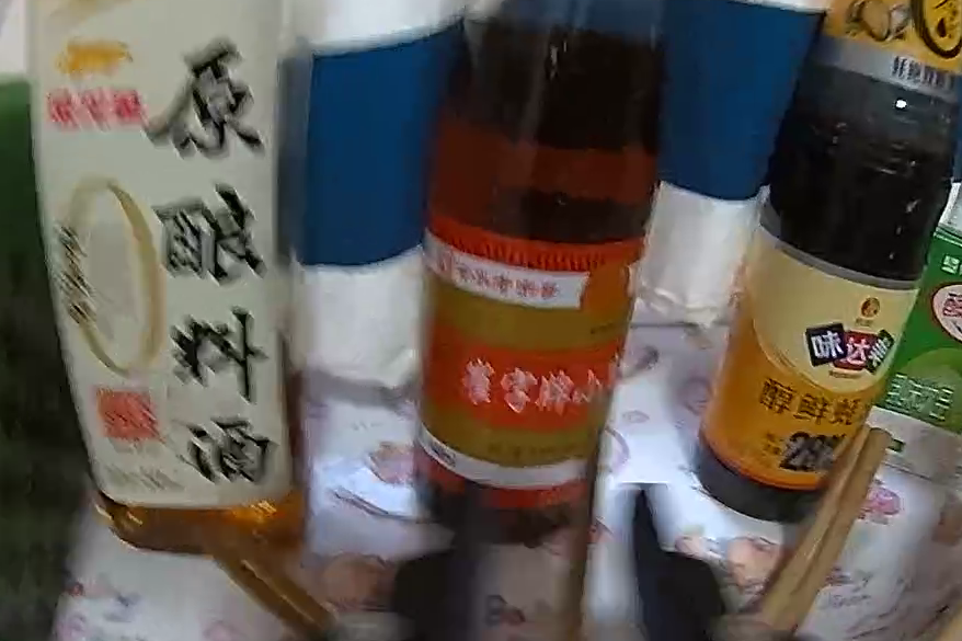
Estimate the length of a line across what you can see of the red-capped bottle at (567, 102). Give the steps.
Actual size ≈ 5.5 cm
Edge pixels: (448, 91), (659, 112)
Size in pixels = √((659 - 448)² + (112 - 91)²) = 212 px
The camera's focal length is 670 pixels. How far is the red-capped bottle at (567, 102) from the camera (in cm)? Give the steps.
Distance = focal length × actual size / size in pixels = 670 × 5.5 / 212 = 17.4 cm
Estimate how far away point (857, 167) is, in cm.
18.0
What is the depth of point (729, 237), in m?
0.216
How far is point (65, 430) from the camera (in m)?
0.166
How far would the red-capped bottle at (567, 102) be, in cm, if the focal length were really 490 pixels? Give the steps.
Distance = focal length × actual size / size in pixels = 490 × 5.5 / 212 = 12.7 cm
